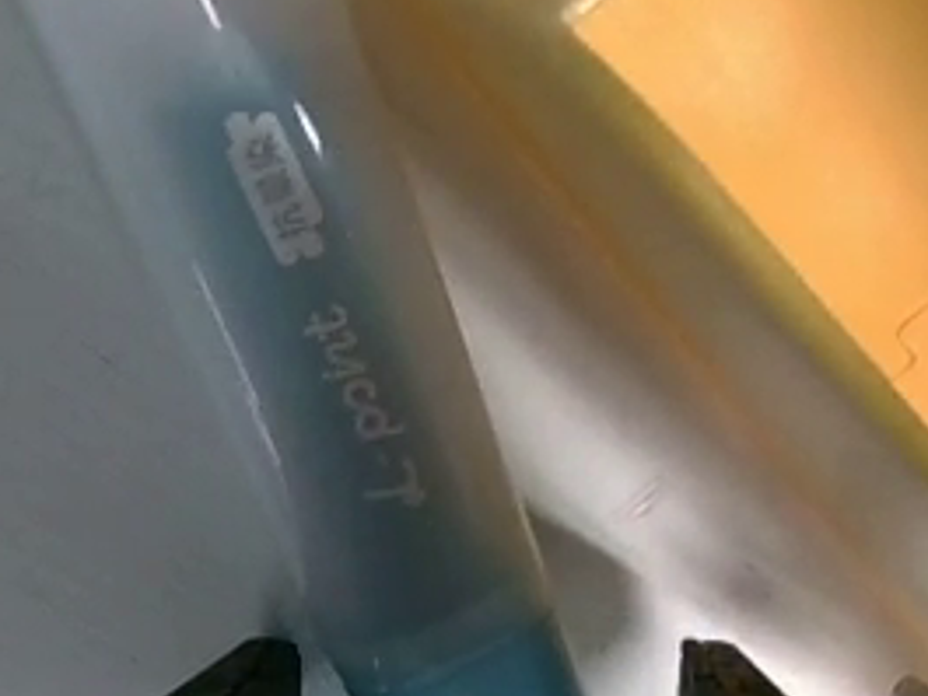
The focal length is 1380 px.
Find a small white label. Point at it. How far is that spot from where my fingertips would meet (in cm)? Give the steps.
Where the fingertips would meet: pixel (481, 672), depth ≈ 14.9 cm
Small white label: pixel (271, 180), depth ≈ 11.8 cm
Forward = object depth - fingertip depth = 11.8 - 14.9 = -3.1 cm
Right of the fingertips ≈ -1.7 cm
Down from the fingertips ≈ -4.6 cm
Distance = √(forward² + right² + down²) = √((-3.1)² + (-1.7)² + (-4.6)²) = 5.8 cm
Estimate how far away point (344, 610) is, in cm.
13.5
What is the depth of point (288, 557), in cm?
13.7
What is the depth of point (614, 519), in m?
0.16
